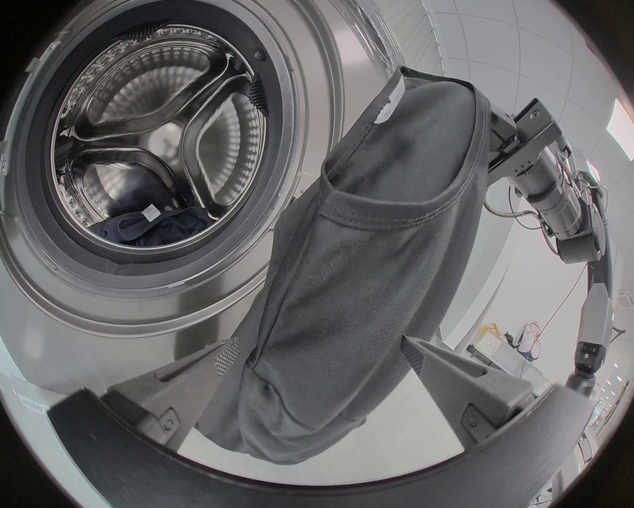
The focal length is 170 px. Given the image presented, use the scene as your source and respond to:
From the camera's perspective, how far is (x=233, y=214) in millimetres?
238

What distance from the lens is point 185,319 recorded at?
0.643ft

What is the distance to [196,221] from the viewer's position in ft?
1.035

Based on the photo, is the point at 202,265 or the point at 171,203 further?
the point at 171,203

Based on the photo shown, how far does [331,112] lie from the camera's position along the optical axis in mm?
181

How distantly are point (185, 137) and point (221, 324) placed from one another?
15.34 inches

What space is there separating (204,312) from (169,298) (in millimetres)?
54

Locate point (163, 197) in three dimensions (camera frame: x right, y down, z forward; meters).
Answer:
(-0.366, -0.134, 0.313)

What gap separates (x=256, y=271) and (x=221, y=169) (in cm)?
32.9

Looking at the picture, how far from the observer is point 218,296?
224 millimetres

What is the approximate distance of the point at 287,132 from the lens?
6.49 inches

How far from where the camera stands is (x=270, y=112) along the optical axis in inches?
6.45

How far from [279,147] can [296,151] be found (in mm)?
24

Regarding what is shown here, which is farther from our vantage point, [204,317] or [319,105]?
[204,317]

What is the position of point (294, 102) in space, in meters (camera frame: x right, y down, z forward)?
(-0.024, -0.167, 0.149)

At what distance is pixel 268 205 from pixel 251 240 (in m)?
0.051

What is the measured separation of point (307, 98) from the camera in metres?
0.157

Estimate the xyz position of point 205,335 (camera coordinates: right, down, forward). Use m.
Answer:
(-0.177, 0.130, 0.227)

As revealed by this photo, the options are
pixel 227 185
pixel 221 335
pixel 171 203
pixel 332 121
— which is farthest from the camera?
pixel 227 185

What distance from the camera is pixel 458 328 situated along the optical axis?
3.858 feet

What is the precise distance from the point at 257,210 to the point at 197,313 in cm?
17.0

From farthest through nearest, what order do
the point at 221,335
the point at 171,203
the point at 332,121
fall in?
the point at 171,203, the point at 221,335, the point at 332,121

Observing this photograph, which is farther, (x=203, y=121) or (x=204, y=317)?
(x=203, y=121)
